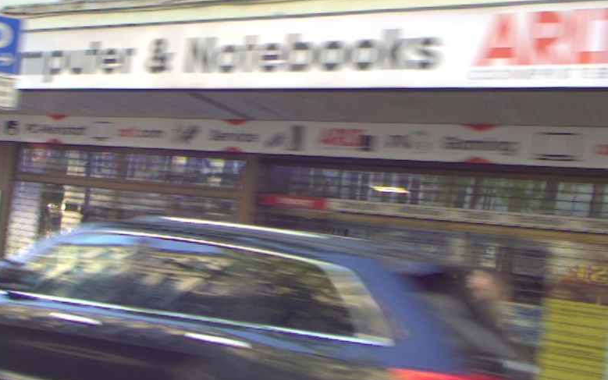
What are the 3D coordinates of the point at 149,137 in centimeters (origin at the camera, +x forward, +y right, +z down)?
(1104, -224, -72)

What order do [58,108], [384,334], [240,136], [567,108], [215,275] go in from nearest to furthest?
1. [384,334]
2. [215,275]
3. [567,108]
4. [240,136]
5. [58,108]

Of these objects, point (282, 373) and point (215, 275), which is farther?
point (215, 275)

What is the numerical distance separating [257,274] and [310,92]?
4.46 metres

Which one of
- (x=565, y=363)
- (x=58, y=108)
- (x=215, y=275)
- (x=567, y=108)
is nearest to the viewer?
(x=215, y=275)

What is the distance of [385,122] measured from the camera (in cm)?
951

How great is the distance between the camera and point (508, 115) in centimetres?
884

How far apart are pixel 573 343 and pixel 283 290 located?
5870mm

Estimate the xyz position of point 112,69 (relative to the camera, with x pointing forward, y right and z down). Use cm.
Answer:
(922, -231, -138)

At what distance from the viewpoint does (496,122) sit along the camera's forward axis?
8.87 metres

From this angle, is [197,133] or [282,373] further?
[197,133]

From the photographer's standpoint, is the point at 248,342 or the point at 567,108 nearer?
the point at 248,342

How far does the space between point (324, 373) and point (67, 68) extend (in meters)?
7.05

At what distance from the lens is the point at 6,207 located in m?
12.2

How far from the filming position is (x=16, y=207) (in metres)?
12.4

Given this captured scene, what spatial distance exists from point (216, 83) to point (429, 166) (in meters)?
2.71

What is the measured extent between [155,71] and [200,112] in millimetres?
1292

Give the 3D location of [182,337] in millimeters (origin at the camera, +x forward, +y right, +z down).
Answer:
(3980, -646, 748)

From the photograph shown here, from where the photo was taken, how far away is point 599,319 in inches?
346

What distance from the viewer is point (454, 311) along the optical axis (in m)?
3.87

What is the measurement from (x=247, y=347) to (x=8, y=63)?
5352 millimetres

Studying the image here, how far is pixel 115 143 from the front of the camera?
11.3 metres

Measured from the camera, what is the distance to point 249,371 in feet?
12.4
